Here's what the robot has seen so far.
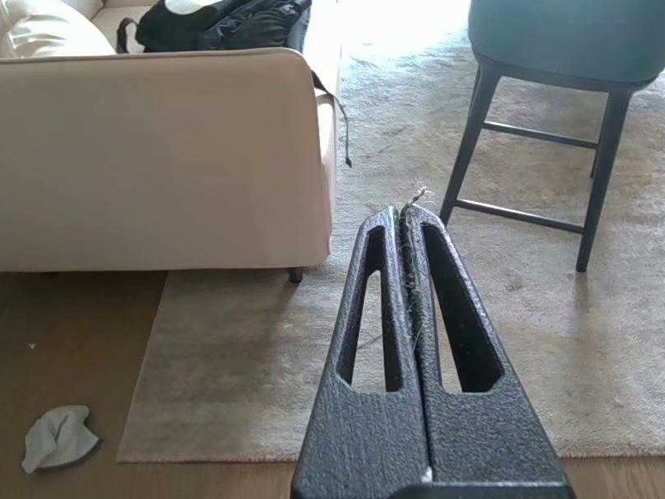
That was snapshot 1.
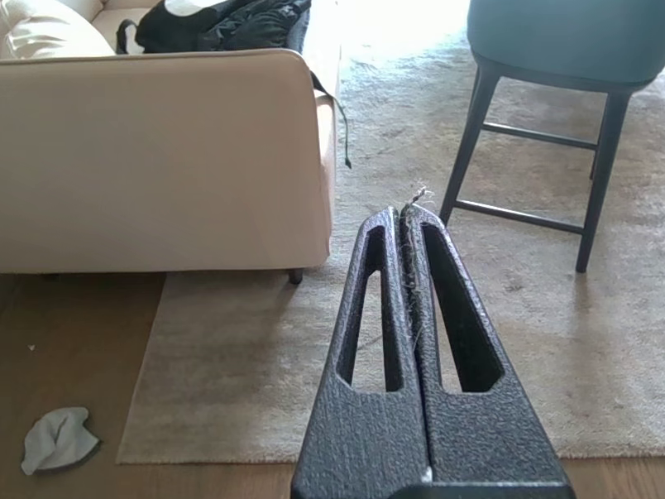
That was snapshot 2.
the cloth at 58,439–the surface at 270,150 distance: 73cm
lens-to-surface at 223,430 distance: 113cm
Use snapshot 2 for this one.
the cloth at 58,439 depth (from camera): 111cm
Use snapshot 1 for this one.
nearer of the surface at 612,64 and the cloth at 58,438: the surface at 612,64
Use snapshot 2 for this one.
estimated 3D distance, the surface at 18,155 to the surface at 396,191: 94cm
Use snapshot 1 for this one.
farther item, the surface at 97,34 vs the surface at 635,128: the surface at 635,128
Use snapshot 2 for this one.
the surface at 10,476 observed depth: 111cm
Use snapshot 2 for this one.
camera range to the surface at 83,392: 122cm
